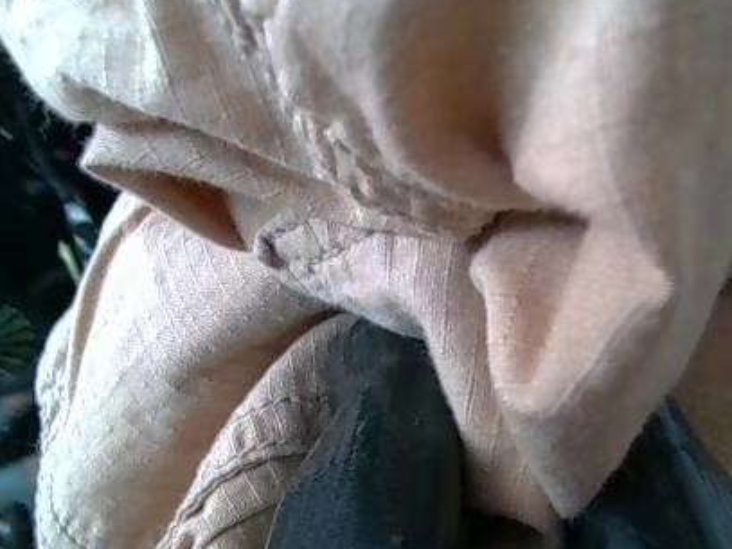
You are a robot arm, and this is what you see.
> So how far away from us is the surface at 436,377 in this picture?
6.9 centimeters.
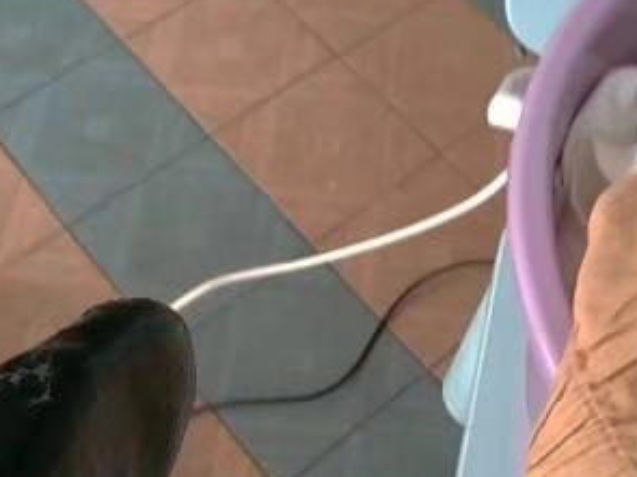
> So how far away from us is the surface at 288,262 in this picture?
93.8 centimeters.
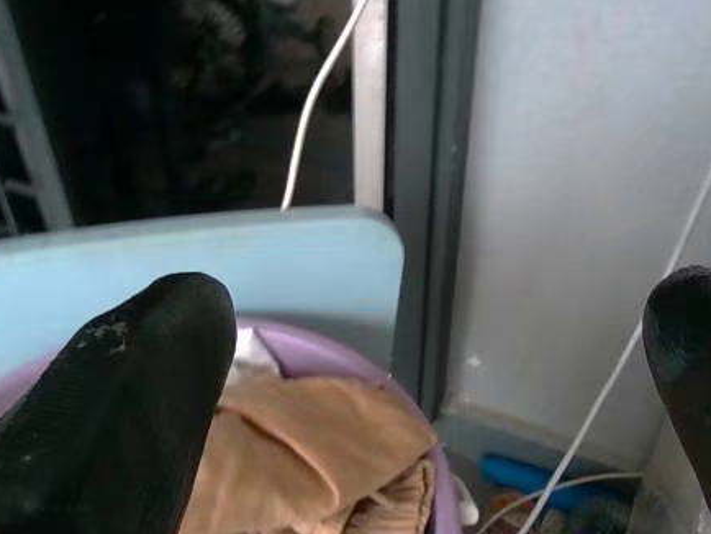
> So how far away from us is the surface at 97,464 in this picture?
6.4 centimeters.
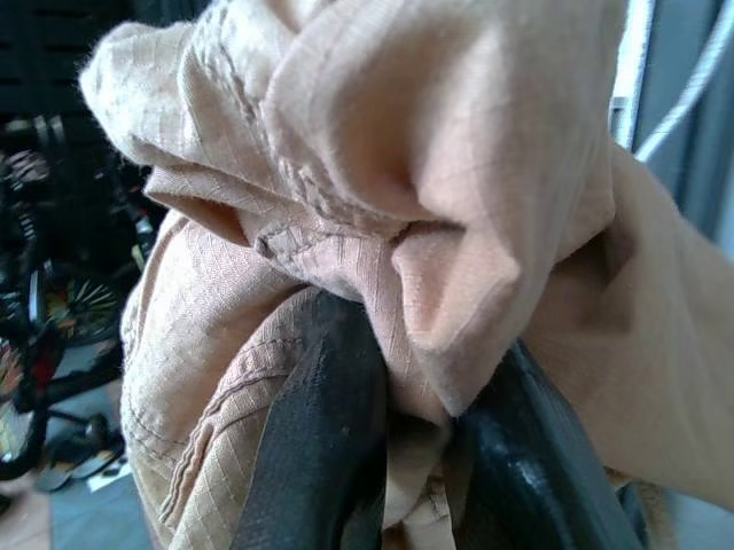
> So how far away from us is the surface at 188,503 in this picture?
8.9 centimeters.
